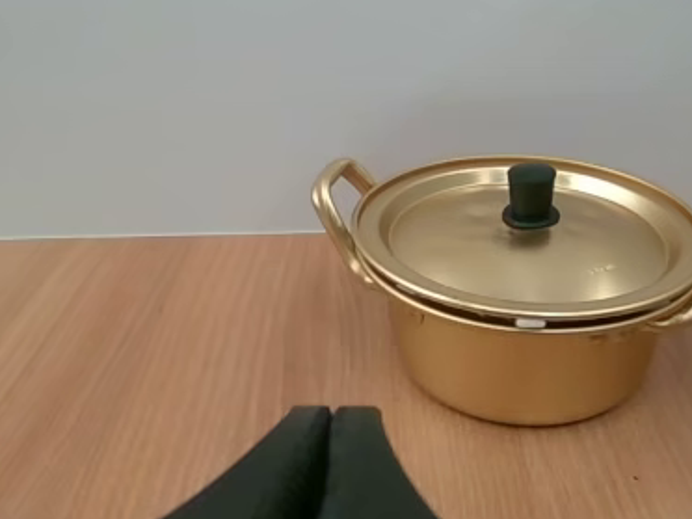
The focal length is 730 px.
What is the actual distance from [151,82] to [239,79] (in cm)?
5.5

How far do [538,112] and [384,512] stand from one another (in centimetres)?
41.5

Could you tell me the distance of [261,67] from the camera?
0.455 meters

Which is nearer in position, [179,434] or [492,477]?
[492,477]

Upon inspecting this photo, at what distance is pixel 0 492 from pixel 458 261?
0.218m

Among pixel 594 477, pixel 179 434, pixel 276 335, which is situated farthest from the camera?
pixel 276 335

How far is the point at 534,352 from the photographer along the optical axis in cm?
29.2

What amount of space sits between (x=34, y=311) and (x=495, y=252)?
28.2 cm

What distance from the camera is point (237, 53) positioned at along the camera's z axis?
0.451 m

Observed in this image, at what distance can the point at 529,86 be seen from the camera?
451 mm

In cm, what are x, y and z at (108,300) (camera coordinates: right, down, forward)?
(-14.2, 2.5, 45.1)

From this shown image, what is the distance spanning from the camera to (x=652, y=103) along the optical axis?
1.478 ft

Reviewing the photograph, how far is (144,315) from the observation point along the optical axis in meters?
0.433

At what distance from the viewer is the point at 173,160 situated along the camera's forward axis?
49.0 cm

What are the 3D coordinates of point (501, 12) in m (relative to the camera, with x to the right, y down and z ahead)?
(0.094, -0.149, 0.428)

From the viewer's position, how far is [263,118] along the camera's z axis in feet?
1.546

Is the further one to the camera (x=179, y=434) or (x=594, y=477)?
(x=179, y=434)

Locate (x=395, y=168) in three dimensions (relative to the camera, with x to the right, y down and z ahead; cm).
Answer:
(3.4, -6.1, 48.4)

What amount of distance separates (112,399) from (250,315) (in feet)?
0.297

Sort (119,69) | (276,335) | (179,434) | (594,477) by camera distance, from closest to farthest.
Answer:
(594,477), (179,434), (276,335), (119,69)

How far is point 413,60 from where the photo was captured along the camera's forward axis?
1.465ft

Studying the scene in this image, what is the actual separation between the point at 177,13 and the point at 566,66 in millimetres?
239

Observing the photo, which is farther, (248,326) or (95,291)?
(95,291)
